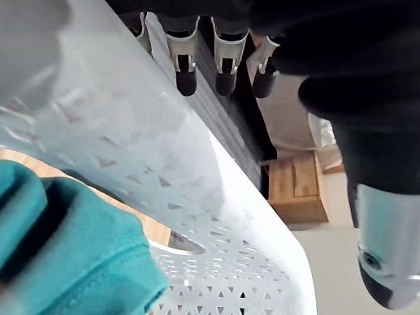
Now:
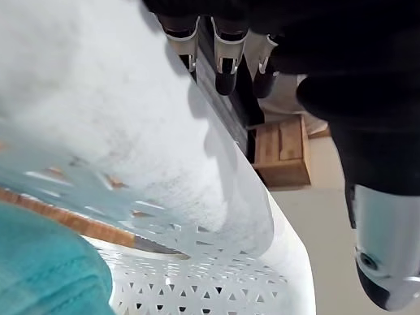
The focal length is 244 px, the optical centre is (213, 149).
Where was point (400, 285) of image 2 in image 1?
on the gripper
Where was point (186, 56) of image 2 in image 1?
on the gripper
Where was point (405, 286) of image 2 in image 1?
on the gripper
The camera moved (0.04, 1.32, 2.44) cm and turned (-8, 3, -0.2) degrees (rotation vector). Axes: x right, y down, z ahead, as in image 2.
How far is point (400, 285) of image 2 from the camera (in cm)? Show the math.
Match in image 1: it moves with the camera, so can't triangulate
Estimated depth ≈ 9.0 cm
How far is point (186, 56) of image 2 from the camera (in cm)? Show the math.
Match in image 1: it moves with the camera, so can't triangulate
Estimated depth ≈ 13.8 cm
